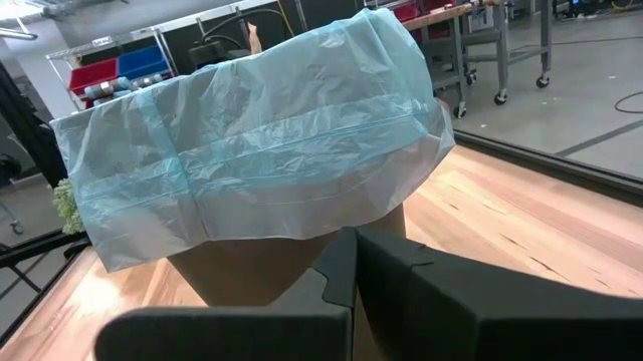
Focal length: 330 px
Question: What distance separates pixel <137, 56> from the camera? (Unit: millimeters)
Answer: 3990 mm

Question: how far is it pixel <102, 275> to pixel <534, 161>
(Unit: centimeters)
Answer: 66.1 cm

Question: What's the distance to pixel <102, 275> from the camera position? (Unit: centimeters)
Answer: 51.2 cm

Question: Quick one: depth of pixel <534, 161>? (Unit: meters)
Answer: 0.434 m

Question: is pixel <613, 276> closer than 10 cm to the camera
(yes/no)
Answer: no

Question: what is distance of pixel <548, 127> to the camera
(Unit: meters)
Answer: 2.544 m

